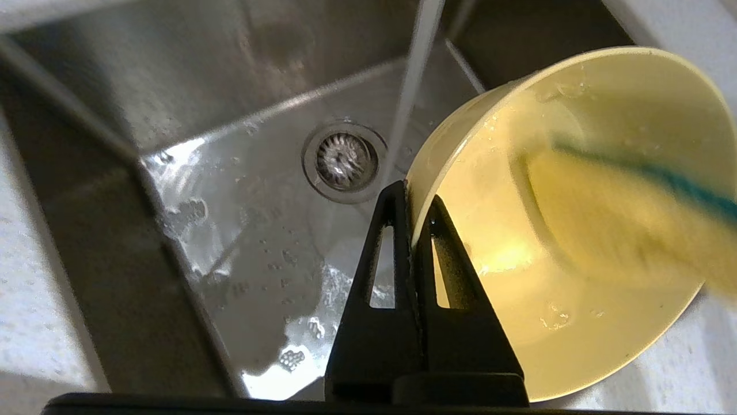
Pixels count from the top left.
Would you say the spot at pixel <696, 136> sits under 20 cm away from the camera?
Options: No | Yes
Yes

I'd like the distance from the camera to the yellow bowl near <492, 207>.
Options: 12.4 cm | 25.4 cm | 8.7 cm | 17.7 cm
17.7 cm

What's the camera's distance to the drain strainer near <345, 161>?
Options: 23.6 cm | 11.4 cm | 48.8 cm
48.8 cm

